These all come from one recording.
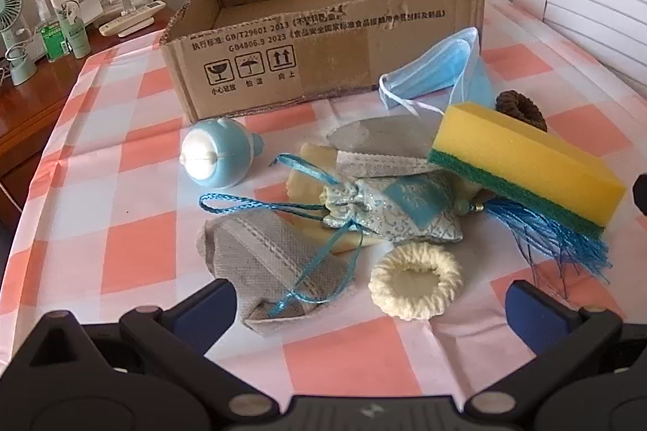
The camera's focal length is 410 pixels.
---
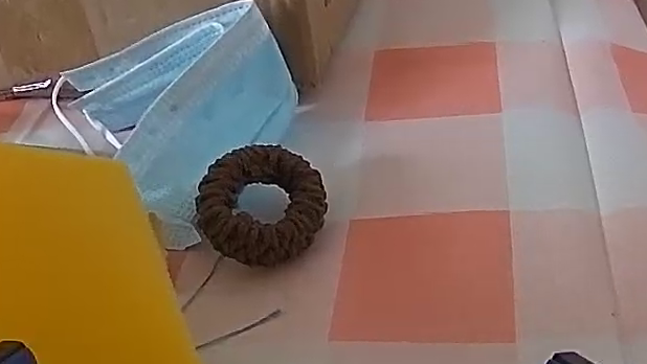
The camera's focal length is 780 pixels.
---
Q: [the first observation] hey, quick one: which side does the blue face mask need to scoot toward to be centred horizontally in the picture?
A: left
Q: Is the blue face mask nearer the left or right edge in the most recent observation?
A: left
